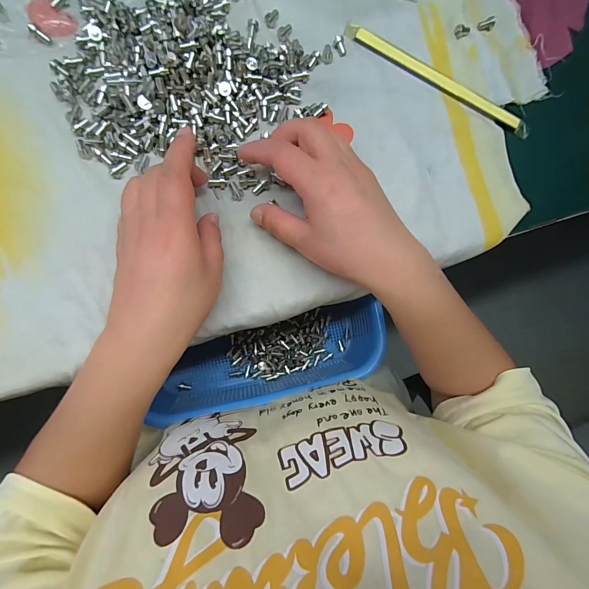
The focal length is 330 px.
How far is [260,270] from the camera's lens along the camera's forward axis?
10.90 inches

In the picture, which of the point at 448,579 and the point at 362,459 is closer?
the point at 448,579

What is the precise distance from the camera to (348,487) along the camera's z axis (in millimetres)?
208

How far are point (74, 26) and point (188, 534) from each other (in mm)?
387

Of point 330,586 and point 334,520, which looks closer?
point 330,586

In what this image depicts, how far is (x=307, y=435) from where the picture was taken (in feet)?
0.79

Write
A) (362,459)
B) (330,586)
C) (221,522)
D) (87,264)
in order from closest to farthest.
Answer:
1. (330,586)
2. (221,522)
3. (362,459)
4. (87,264)

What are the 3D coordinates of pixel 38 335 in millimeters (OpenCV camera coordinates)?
(-194, 31, 249)

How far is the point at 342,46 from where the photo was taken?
0.980 feet

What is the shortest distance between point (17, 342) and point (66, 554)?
5.82 inches

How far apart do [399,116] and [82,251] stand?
0.964ft

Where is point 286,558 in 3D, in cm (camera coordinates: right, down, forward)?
(-0.4, 14.3, 17.8)

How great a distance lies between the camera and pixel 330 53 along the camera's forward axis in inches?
11.71

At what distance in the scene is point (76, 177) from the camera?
0.853 feet

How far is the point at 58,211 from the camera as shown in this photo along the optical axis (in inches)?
10.04

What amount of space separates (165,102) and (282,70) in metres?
0.10

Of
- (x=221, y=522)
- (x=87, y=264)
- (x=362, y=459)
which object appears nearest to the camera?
(x=221, y=522)

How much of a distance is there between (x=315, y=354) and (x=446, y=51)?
0.35 meters

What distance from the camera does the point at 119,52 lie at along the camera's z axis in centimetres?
26.7

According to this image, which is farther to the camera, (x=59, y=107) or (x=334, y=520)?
(x=59, y=107)

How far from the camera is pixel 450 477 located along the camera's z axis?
0.691ft

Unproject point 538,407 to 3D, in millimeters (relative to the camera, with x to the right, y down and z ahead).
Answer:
(200, 92, 268)

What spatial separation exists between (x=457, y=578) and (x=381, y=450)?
7.3 centimetres
